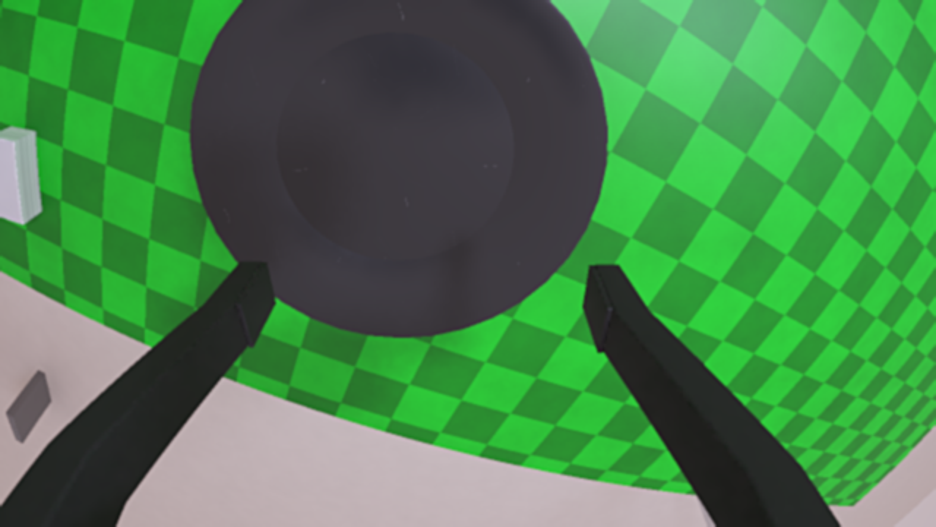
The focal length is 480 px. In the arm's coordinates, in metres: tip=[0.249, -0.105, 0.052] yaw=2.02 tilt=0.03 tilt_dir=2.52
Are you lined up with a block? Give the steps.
Block: at (19, 176)
Spot straight below the gripper: (436, 145)
Error right in the image ≈ -0.284 m
Error up in the image ≈ 0.008 m (measured in the arm's xy plane; from this camera angle, the point appears below the landing spot)
Image right, in the arm's axes = (cos(yaw), sin(yaw)) = (cos(2.02), sin(2.02)) = (-0.434, 0.901)
Image up, in the arm's axes = (-sin(yaw), cos(yaw)) = (-0.901, -0.434)
Move = error right * image right + error up * image up = -0.284 * (-0.434, 0.901) + 0.008 * (-0.901, -0.434) = (0.116, -0.259) m
Goal = tip + move = (0.249, -0.105) + (0.116, -0.259) = (0.365, -0.364) m
Distance to move = sqrt(0.116^2 + (-0.259)^2) = 0.284 m
Lined up (within 0.02 m)? 0.284 >= 0.02, so no
